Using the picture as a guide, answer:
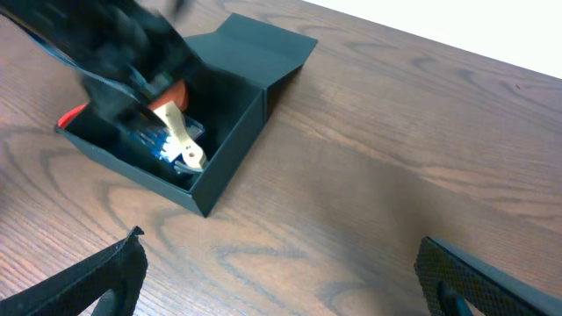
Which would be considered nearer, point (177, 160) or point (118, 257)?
point (118, 257)

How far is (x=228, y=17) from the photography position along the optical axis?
0.610m

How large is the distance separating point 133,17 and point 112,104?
8.0 centimetres

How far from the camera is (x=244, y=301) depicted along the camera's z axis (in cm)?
33.3

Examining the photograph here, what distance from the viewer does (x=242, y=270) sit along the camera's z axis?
1.150 ft

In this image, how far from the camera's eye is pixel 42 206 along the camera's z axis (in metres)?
0.381

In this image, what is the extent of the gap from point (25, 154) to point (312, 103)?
45.2 cm

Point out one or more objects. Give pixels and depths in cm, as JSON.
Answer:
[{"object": "cream handle", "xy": [180, 135], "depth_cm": 39.5}, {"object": "container", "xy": [230, 152], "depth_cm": 37.4}]

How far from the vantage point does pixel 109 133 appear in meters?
0.425

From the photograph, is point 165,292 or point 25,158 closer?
point 165,292

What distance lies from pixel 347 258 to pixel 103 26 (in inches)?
13.75

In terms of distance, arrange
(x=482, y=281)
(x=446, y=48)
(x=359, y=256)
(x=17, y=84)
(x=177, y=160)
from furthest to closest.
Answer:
(x=446, y=48)
(x=17, y=84)
(x=177, y=160)
(x=359, y=256)
(x=482, y=281)

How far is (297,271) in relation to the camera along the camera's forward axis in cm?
35.2

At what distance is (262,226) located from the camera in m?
0.380

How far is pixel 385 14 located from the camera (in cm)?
60.7

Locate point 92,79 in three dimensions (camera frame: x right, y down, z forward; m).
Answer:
(-0.172, -0.072, 0.261)

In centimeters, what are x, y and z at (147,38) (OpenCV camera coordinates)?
(-11.8, -10.7, 25.5)

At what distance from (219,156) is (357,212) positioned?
0.666 ft
